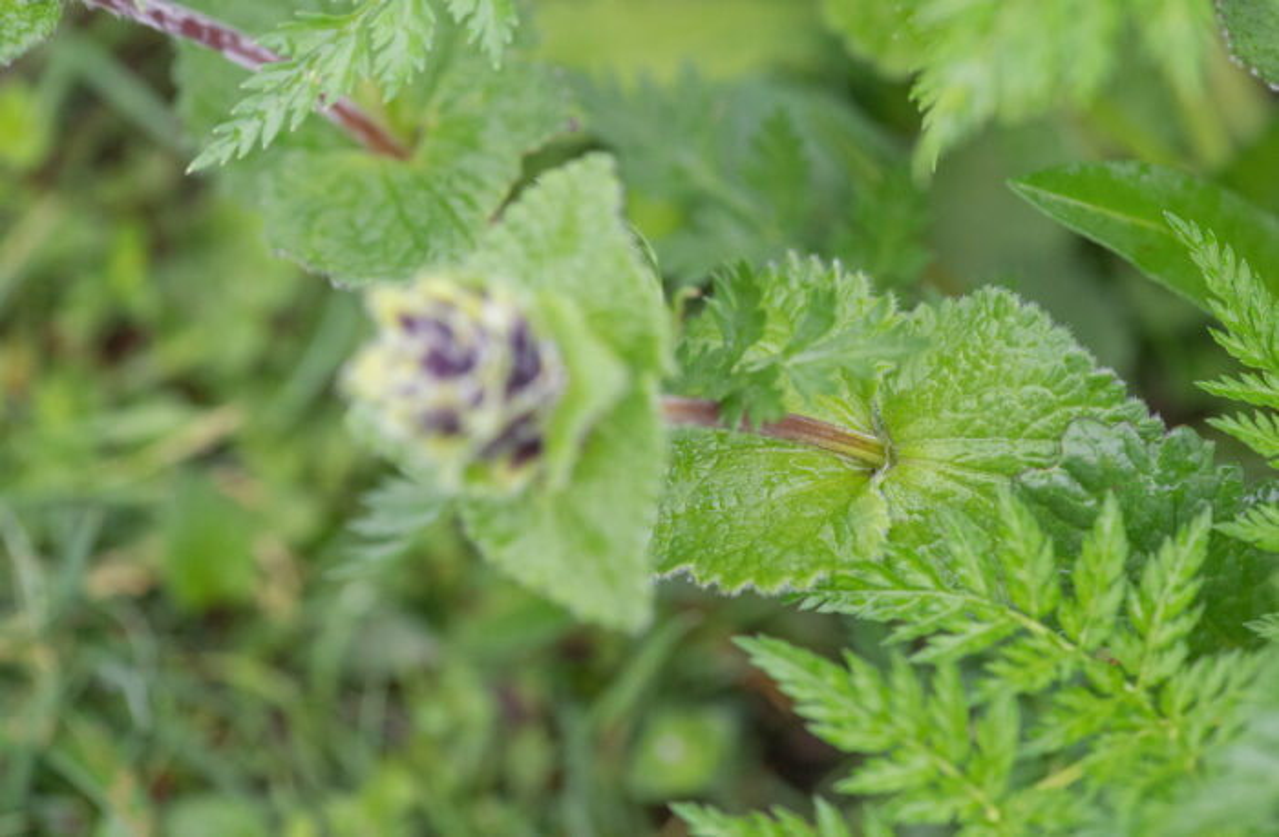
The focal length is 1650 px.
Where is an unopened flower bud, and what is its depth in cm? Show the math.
Position in the image: (457, 379)
Edge pixels: (369, 298), (539, 454)
Size in the image = sqrt((539 - 369)^2 + (454 - 298)^2) = 231 px
Physical size: about 2.5 cm
Depth = focal length * physical size / size in the image = 1650 * 2.5 / 231 = 17.9 cm
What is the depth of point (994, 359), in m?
0.221
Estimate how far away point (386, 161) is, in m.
0.248
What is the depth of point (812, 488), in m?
0.224
